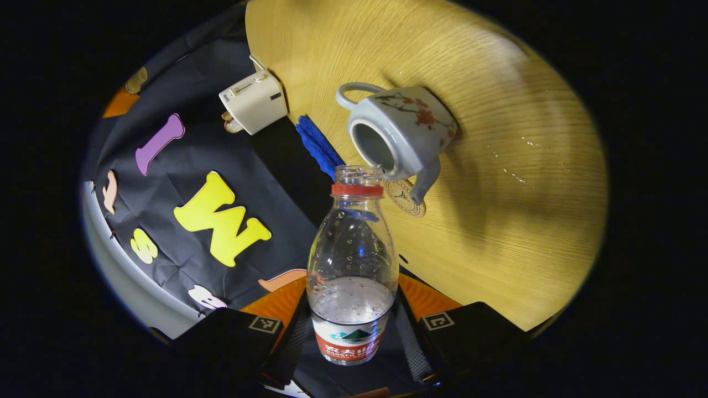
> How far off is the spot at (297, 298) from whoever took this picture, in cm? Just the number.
9.5
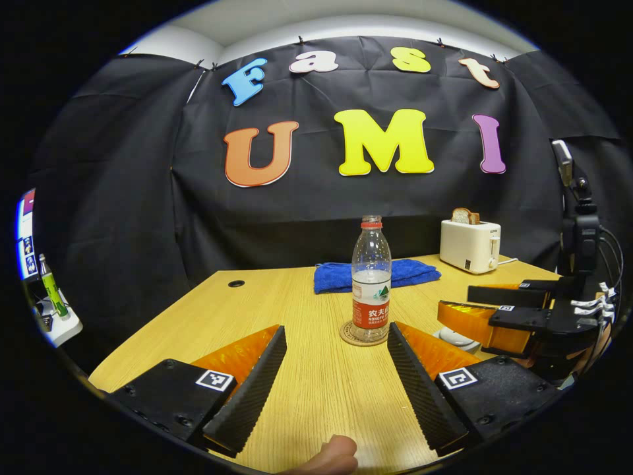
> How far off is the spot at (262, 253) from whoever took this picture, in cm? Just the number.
73.9
